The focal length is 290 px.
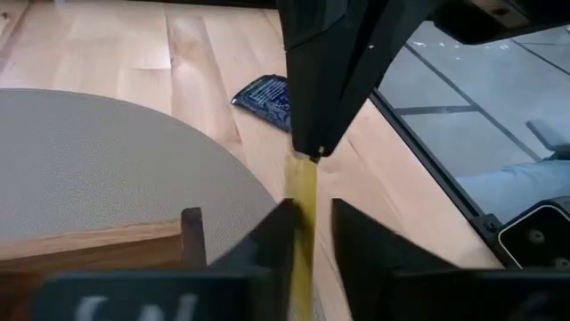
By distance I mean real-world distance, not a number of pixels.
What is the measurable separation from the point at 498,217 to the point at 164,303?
0.251 m

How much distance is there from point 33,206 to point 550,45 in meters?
4.685

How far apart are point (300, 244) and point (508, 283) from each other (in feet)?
0.252

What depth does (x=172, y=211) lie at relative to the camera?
6.94 inches

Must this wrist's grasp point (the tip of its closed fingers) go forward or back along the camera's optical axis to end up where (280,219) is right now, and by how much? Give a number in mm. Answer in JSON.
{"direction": "back", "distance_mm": 24}

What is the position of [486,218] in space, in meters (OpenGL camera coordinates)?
(0.151, -0.042, -0.216)

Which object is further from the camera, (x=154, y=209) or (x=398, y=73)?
(x=398, y=73)

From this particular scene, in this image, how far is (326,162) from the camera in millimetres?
230

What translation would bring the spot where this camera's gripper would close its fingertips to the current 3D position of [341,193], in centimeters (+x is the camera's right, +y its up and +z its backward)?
(2.9, -0.4, -10.1)

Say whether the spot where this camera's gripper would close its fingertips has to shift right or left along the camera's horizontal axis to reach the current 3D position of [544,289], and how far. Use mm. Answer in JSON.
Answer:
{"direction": "right", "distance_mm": 21}

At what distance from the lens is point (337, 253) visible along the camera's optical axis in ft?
0.310

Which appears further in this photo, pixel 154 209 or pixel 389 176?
pixel 389 176

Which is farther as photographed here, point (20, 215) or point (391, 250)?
point (20, 215)

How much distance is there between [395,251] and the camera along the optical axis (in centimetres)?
6.5

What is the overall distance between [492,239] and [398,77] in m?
2.219

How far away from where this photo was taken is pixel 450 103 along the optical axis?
2048 millimetres

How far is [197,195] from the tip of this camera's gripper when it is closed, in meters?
0.104

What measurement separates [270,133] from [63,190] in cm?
14.6

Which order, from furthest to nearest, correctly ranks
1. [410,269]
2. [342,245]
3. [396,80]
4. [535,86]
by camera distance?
[535,86], [396,80], [342,245], [410,269]

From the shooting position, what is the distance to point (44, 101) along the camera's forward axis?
0.220 meters

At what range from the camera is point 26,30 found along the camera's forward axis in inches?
10.99

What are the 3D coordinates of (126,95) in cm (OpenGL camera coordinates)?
(-13.5, 5.7, -24.2)

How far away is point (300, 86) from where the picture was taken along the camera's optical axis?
89mm

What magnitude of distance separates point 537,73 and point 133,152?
3.721 meters

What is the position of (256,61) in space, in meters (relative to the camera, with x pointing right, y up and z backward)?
(-0.034, 0.111, -0.318)

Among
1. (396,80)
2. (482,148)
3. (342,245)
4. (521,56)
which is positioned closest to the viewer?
(342,245)

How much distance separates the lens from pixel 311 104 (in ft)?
0.290
